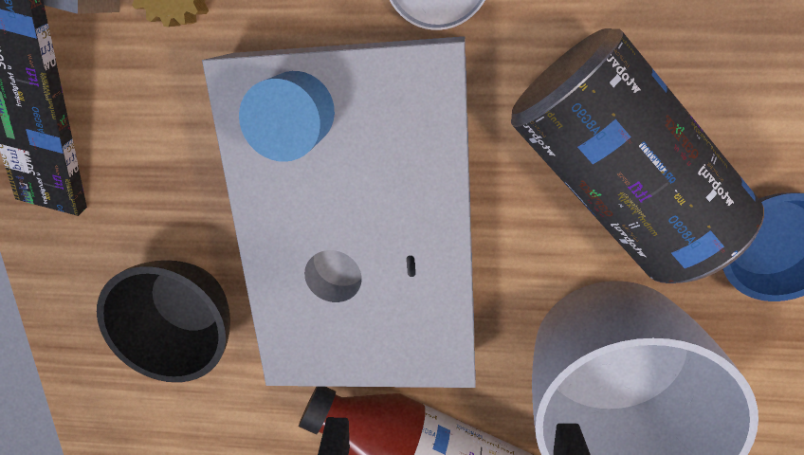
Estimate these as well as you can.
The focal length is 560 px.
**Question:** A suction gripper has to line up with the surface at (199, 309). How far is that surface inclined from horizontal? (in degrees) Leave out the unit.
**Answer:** 0

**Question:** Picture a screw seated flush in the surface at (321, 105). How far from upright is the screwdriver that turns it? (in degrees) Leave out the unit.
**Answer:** 90

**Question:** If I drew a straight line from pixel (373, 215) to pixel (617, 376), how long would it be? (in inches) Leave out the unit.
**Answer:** 7.8

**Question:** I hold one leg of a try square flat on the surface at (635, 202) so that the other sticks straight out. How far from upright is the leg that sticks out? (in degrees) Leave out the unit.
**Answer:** 22

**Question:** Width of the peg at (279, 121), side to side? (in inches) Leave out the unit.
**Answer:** 1.5

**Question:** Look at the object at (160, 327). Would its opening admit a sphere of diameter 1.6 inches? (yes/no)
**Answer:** yes

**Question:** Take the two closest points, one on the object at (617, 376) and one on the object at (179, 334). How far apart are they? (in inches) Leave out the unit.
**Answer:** 7.4

